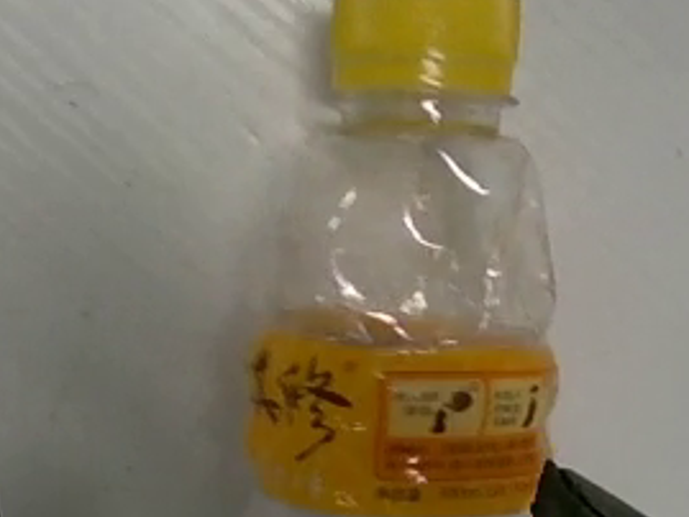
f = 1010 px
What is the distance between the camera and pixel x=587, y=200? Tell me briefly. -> Maybe 21.1 cm.
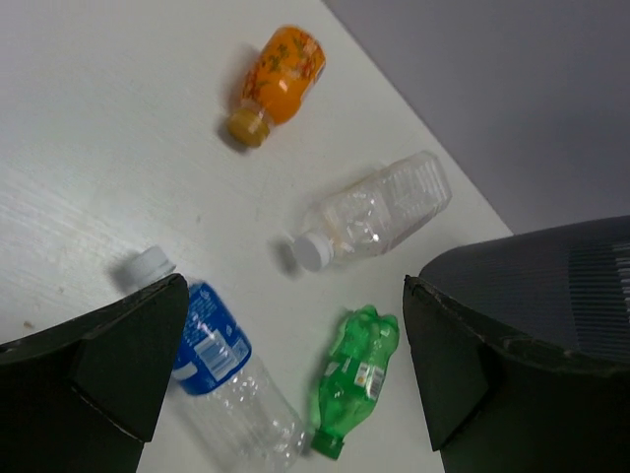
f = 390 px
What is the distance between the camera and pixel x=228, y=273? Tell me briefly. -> Maybe 37.1 cm.
